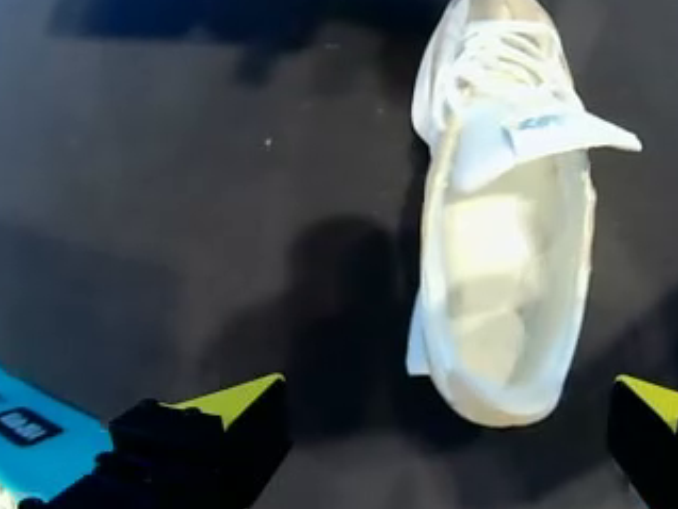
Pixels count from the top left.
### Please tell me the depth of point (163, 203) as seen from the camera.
33 cm

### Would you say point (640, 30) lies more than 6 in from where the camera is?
Yes

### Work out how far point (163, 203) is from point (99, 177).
7 cm

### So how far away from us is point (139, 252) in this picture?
33 cm

